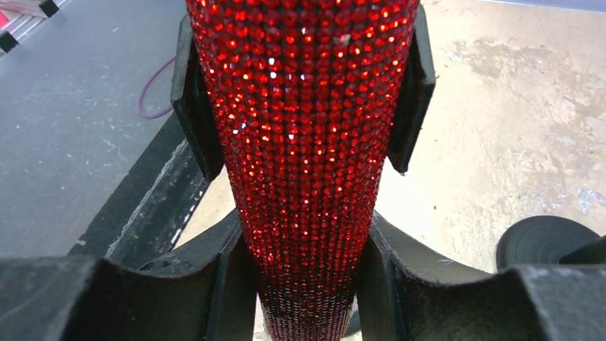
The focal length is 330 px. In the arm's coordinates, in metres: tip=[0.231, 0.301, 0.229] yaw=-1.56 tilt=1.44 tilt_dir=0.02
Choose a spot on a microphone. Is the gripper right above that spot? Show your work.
Microphone: at (308, 128)
Going straight down, the gripper lands at: (327, 316)
Error right in the image ≈ 0.010 m (as if seen from straight overhead; perspective puts the point's pixel left of the landing spot)
Error up in the image ≈ -0.025 m (as if seen from straight overhead; perspective puts the point's pixel above the landing spot)
Image right, in the arm's axes = (cos(yaw), sin(yaw)) = (cos(-1.56), sin(-1.56)) = (0.011, -1.000)
Image up, in the arm's axes = (-sin(yaw), cos(yaw)) = (1.000, 0.011)
Move = error right · image right + error up · image up = 0.010 · (0.011, -1.000) + (-0.025) · (1.000, 0.011) = (-0.025, -0.010) m
Goal = tip + move = (0.231, 0.301) + (-0.025, -0.010) = (0.206, 0.291) m
Distance to move = √((-0.025)² + (-0.010)²) = 0.027 m
Lined up (within 0.02 m)? 0.027 ≥ 0.02, so no
